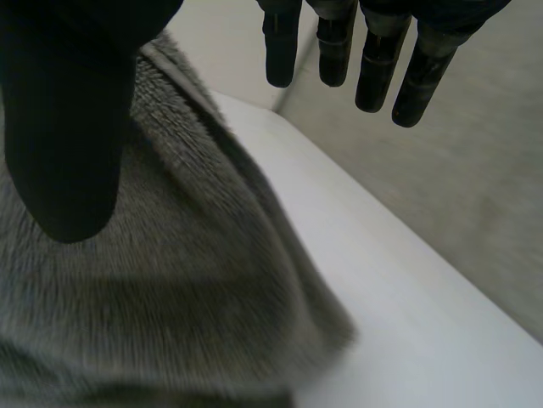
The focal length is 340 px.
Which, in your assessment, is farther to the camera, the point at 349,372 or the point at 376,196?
the point at 376,196

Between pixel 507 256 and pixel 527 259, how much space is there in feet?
0.079

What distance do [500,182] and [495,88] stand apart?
153 millimetres

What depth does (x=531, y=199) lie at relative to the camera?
1.593 ft

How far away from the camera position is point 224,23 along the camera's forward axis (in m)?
0.756

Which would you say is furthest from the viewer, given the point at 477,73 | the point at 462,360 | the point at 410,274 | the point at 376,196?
the point at 376,196

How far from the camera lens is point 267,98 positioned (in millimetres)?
917

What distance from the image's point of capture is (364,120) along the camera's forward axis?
2.387ft

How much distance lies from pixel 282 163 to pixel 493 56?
390 mm

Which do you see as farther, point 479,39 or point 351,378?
point 479,39

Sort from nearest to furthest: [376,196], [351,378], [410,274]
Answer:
[351,378] < [410,274] < [376,196]

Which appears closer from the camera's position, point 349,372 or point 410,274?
point 349,372

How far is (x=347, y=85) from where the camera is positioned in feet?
2.548

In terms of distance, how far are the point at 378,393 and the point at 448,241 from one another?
0.392 metres

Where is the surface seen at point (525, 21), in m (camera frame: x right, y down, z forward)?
(0.398, -0.278, 0.514)

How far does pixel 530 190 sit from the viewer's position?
0.488m

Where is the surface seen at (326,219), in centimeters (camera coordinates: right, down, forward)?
(8.5, 2.7, 49.2)

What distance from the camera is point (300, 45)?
87.9 centimetres

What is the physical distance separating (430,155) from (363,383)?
470 mm

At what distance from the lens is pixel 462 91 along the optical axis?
0.574 meters

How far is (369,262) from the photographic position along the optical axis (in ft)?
1.439

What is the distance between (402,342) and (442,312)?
11.9 centimetres

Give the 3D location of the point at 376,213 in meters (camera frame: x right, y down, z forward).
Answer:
(0.196, 0.023, 0.607)
